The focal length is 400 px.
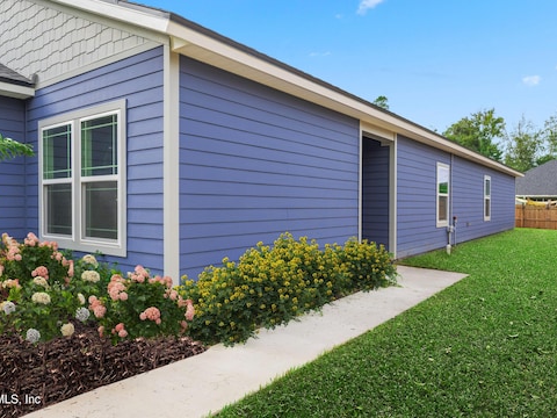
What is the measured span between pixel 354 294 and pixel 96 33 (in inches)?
173

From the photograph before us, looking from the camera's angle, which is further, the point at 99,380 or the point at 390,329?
the point at 390,329

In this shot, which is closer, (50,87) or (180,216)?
(180,216)

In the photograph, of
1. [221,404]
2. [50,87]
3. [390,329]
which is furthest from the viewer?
[50,87]

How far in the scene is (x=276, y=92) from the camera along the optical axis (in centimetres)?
525

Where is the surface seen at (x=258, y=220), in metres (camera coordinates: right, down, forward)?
(-0.24, 0.14, 5.01)

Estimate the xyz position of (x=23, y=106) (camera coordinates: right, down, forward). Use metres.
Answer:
(-3.50, -1.42, 5.77)

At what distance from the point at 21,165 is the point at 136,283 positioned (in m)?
3.72

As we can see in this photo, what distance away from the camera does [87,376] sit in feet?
8.57

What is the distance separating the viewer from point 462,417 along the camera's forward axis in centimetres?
218

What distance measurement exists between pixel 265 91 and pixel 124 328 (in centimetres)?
326

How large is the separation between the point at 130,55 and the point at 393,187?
18.2ft

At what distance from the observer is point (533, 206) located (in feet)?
69.1

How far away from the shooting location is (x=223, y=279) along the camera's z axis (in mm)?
3778

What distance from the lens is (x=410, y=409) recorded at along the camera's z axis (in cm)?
227

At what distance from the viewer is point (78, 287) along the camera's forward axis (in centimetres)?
333

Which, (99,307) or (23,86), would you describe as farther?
(23,86)

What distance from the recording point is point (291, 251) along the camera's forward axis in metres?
4.80

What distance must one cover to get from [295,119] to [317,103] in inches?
25.7

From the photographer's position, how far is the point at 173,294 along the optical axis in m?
3.39

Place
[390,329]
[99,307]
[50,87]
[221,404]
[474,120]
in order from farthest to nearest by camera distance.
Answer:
[474,120], [50,87], [390,329], [99,307], [221,404]

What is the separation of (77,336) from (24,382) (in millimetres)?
555

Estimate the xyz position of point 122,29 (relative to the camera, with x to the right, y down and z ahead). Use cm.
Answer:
(-165, -191, 438)
